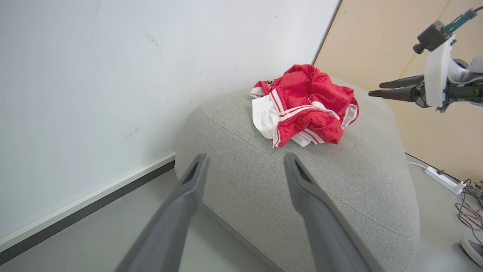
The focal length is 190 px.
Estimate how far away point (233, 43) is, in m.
0.636
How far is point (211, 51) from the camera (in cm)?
57.0
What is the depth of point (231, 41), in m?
0.626
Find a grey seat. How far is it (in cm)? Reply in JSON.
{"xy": [357, 168], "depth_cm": 35.8}
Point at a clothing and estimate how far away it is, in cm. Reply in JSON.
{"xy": [306, 108], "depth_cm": 35.2}
